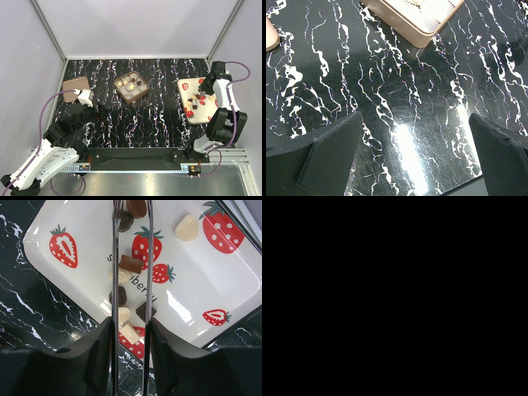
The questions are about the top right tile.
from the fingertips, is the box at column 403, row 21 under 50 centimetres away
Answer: Yep
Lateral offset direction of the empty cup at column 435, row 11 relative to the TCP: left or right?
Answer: I'd say right.
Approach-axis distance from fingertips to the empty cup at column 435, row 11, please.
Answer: I'd say 31.8 centimetres.
